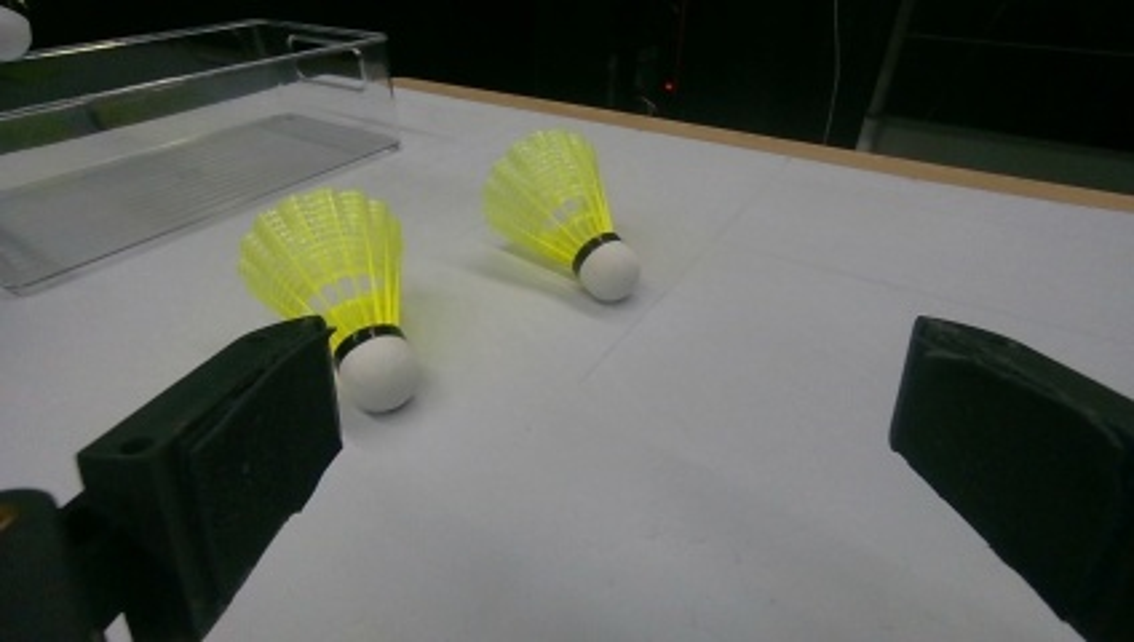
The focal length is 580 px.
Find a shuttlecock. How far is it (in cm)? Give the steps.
Position in the image: (544, 193)
Edge pixels: (543, 256), (598, 174)
Size in the image = √((598 − 543)² + (256 − 174)²) = 99 px
Actual size ≈ 4.5 cm
Distance from the camera = focal length × actual size ÷ size in the image = 580 × 4.5 ÷ 99 = 26.4 cm
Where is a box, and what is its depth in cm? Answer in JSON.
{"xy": [164, 127], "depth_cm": 30.3}
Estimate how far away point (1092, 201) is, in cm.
36.1
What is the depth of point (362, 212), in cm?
22.3
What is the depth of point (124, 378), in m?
0.220
